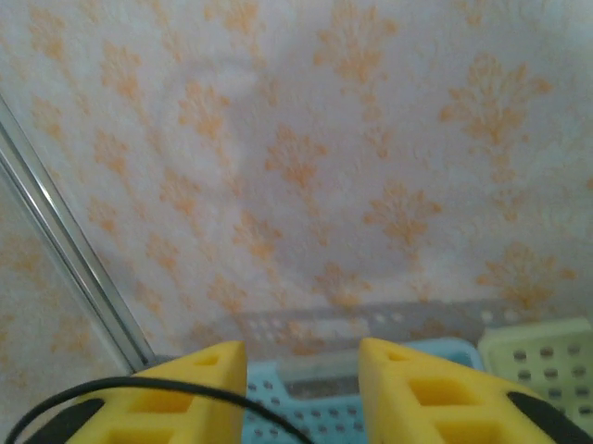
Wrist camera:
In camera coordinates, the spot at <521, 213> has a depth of 23.4 cm.
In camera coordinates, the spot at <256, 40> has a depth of 26.2 cm.
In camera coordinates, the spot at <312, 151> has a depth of 28.1 cm.
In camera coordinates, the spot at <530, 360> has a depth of 22.3 cm.
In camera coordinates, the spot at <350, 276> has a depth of 31.6 cm.
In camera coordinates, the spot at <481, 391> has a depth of 6.4 cm.
